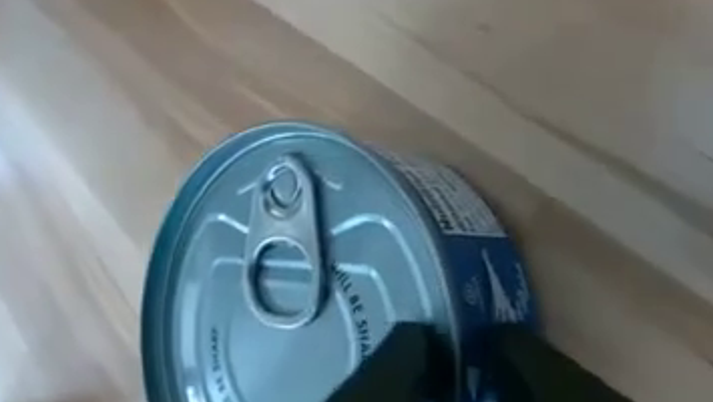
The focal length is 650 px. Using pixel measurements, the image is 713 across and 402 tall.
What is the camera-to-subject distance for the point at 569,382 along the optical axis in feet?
0.257

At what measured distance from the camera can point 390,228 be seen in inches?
4.56

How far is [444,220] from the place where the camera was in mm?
115

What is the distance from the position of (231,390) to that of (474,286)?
59mm

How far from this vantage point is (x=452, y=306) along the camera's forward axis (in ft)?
0.347

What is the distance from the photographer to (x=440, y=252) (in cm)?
11.0

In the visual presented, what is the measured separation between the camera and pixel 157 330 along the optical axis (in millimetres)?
155

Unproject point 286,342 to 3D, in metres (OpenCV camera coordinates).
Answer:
(-0.014, 0.028, 0.128)

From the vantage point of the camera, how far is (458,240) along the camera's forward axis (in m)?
0.115

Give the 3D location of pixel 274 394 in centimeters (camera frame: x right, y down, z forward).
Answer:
(-1.6, 3.9, 12.9)

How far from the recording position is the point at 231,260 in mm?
140

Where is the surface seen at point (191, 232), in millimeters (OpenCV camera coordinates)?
(-37, 7, 150)

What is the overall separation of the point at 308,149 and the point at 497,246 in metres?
0.041

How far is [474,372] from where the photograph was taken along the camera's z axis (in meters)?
0.104
